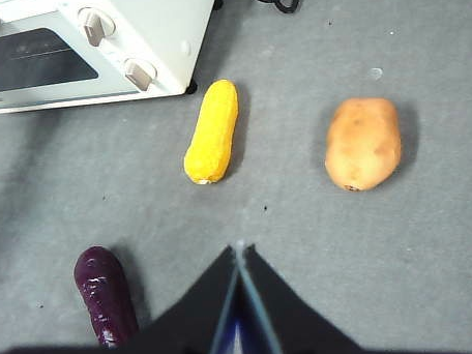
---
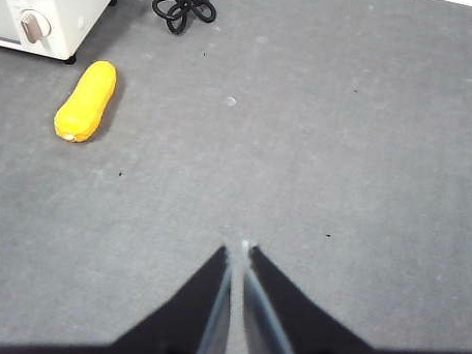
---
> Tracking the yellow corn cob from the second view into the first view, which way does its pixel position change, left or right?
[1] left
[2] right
2
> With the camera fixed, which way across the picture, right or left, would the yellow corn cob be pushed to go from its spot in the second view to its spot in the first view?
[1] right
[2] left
1
